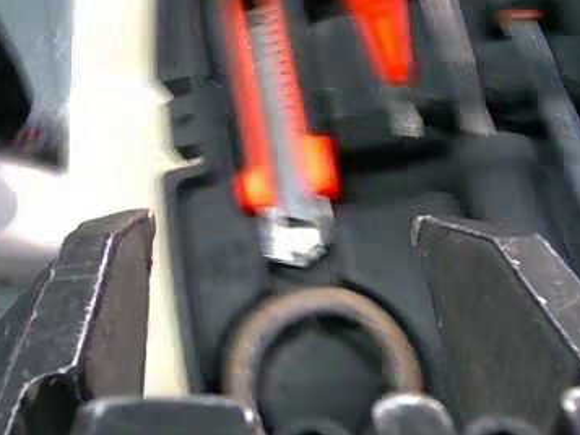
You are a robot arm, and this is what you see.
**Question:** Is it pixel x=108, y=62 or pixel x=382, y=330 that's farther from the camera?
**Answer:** Pixel x=108, y=62.

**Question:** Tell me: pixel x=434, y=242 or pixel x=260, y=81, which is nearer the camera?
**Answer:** Pixel x=434, y=242.

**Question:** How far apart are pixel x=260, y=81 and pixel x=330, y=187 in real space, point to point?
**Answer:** 4.4 cm.

